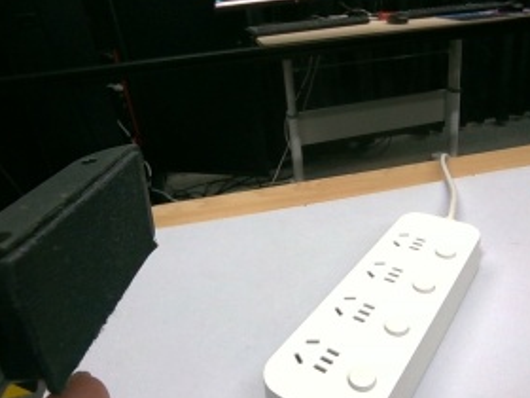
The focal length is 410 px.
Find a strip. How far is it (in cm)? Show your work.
Position in the image: (385, 315)
Endpoints: (340, 284), (427, 365)
Span in pixels = sqrt((427 - 340)^2 + (365 - 284)^2) = 119 px
Actual span ≈ 7.5 cm
Distance from the camera = focal length * actual span / span in pixels = 410 * 7.5 / 119 = 25.8 cm
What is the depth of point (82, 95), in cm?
128.7
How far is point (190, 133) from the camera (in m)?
2.142
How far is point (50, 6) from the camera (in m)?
1.243
